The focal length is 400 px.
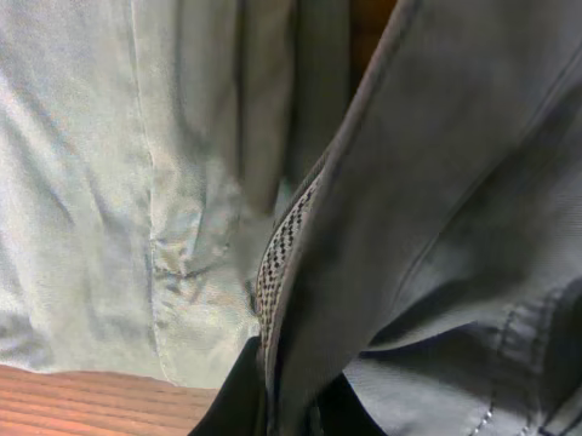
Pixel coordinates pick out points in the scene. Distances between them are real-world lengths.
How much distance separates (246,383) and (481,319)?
124 mm

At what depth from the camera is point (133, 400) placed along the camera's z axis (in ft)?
0.660

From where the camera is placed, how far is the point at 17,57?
0.124 m

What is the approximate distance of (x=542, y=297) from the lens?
0.154 metres

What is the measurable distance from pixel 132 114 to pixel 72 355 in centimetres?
10.3

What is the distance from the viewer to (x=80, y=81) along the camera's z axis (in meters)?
0.124

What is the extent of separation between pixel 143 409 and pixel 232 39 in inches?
7.31

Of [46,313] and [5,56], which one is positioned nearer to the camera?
[5,56]

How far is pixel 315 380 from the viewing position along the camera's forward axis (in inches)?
2.71

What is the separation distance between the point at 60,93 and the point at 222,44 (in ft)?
0.187

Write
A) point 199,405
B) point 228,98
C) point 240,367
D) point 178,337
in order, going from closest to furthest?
1. point 240,367
2. point 228,98
3. point 178,337
4. point 199,405

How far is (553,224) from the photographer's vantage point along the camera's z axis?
0.146 metres

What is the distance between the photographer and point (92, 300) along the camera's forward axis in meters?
0.149

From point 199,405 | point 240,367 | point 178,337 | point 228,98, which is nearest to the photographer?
point 240,367

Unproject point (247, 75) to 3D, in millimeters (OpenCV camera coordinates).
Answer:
(-13, -44, 120)

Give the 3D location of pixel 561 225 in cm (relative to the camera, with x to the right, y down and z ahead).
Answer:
(10.0, 0.3, 14.5)

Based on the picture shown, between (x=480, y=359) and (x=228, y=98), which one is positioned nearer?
(x=228, y=98)

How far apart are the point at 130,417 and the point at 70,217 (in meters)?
0.123

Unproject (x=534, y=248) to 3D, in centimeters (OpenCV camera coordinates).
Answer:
(9.2, 1.2, 14.9)

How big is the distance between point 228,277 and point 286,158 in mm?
46

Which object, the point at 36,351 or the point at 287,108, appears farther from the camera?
the point at 36,351

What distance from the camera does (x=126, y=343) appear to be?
0.151 meters

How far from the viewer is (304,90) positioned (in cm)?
12.6
